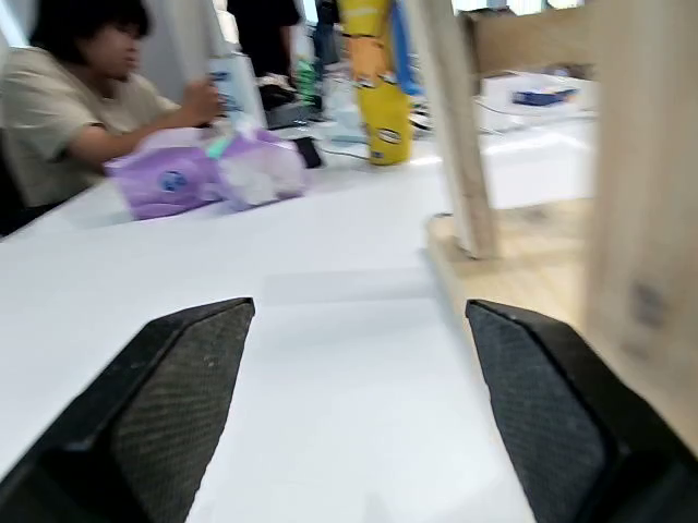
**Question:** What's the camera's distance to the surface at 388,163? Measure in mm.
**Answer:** 500 millimeters

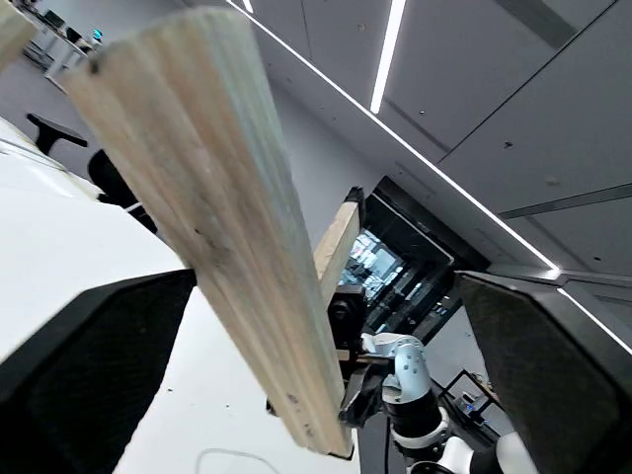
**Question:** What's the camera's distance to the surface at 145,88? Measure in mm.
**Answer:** 68 millimeters

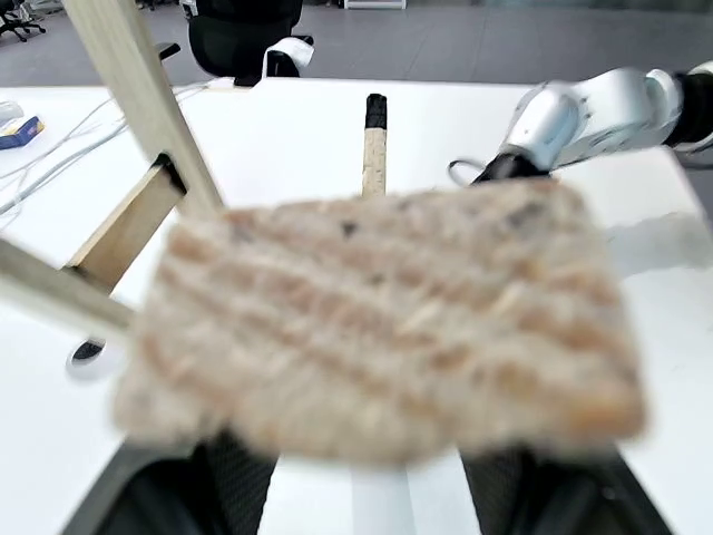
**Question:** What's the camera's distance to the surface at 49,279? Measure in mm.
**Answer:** 142 millimeters

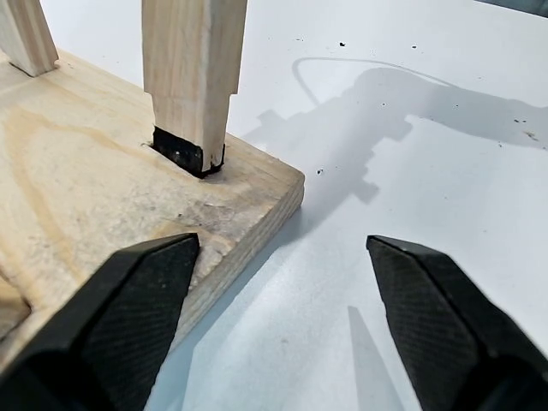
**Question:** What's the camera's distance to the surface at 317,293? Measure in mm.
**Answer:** 117 millimeters

